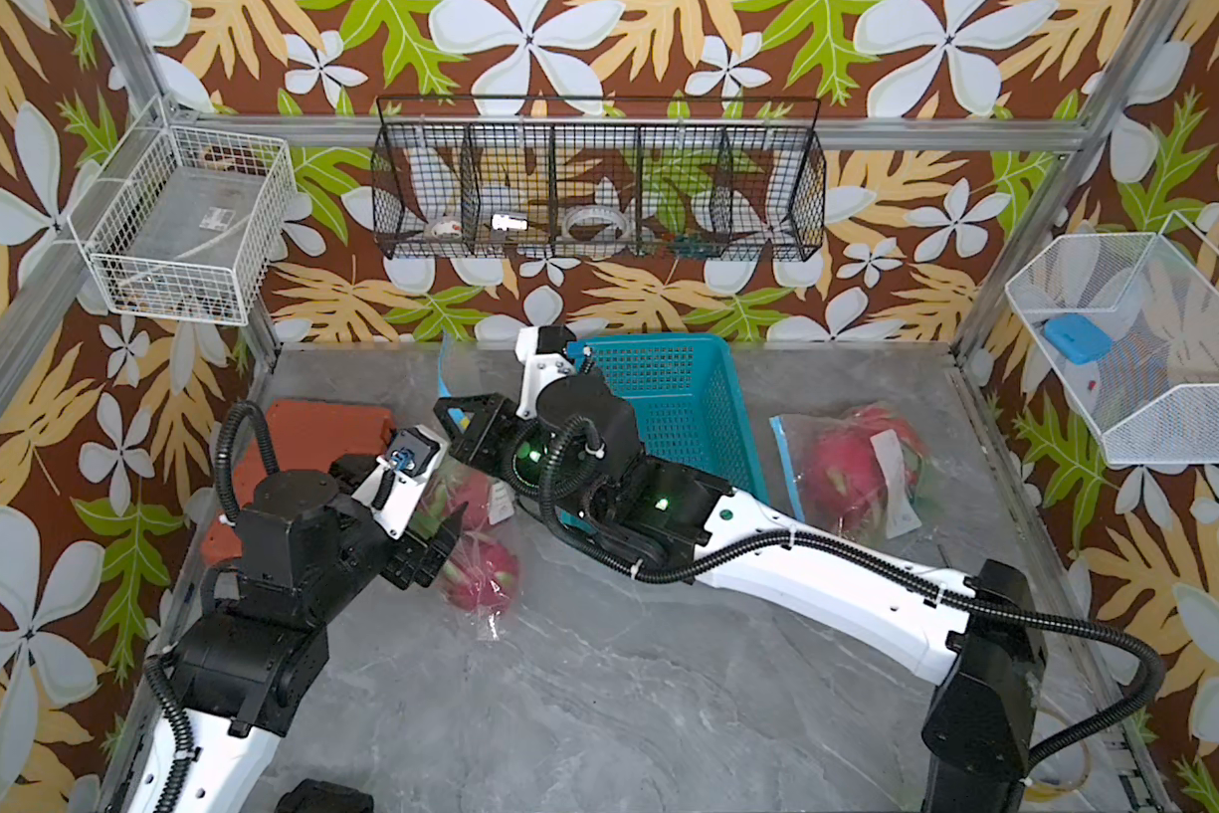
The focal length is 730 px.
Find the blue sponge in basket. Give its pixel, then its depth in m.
(1078, 336), 0.871 m
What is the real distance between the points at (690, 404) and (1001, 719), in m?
0.743
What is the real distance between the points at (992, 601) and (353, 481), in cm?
48.5
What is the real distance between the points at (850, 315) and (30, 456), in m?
1.134
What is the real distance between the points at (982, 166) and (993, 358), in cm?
33.8
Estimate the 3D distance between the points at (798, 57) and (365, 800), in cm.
94.8
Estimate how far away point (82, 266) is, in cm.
75.1
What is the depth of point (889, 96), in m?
0.919
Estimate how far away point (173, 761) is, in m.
0.440
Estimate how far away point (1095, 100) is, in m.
0.913
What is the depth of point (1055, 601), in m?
0.973
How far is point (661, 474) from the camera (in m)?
0.574
